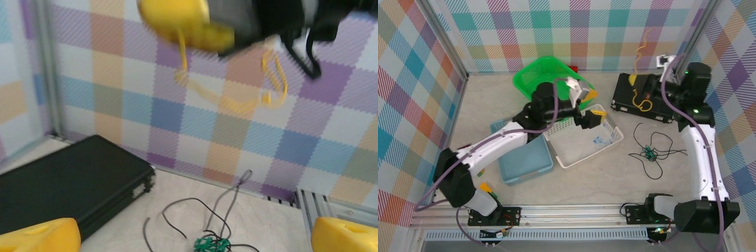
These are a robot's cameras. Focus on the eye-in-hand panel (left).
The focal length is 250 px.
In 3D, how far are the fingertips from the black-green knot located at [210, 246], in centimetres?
approx 39.1 centimetres

